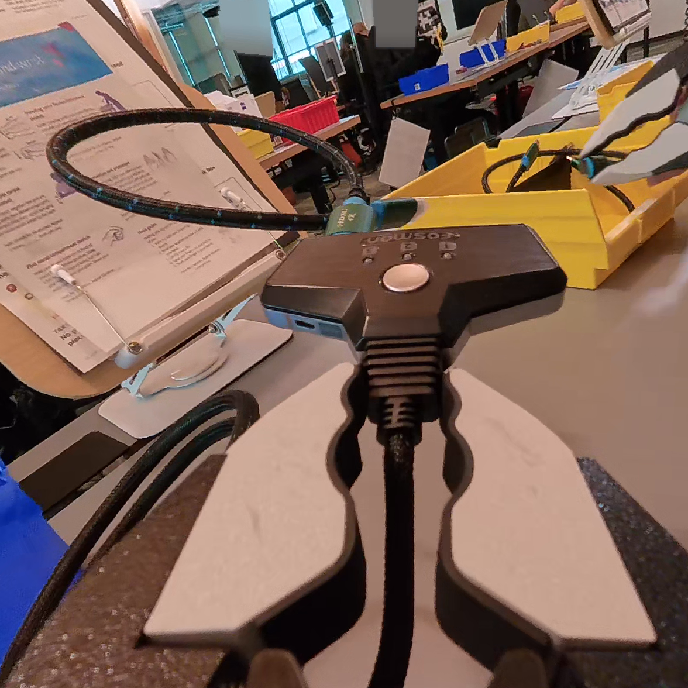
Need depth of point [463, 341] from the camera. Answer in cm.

Roughly 14.2 centimetres from the viewpoint.

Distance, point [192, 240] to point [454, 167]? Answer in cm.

Around 37.8 centimetres.

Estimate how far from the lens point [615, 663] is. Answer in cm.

That's 5.0 centimetres.

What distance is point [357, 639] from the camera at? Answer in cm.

Looks like 24.0 centimetres.

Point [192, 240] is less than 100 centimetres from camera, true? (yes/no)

yes

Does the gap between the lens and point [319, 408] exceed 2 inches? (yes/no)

yes

